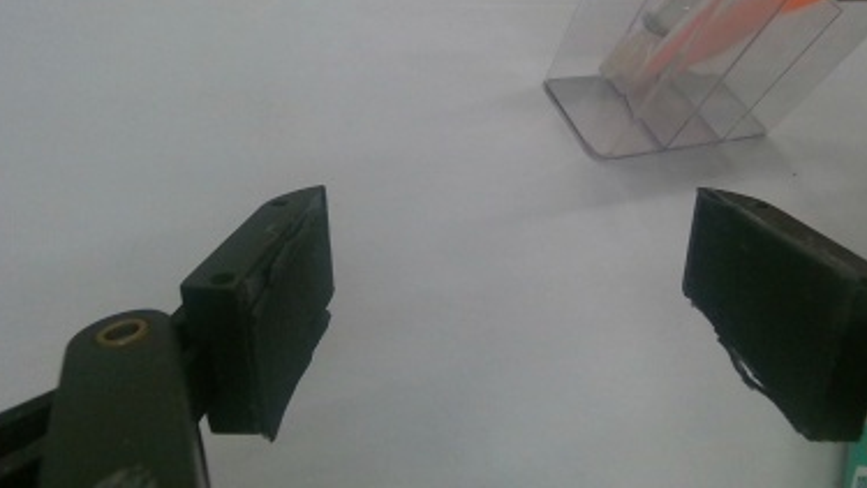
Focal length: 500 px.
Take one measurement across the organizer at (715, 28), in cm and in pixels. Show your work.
True size ≈ 13.4 cm
Opposite edges: (562, 45), (856, 45)
Size in pixels = 856 - 562 = 294 px
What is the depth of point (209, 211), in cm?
17.4
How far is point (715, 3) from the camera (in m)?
0.173
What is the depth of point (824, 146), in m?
0.294
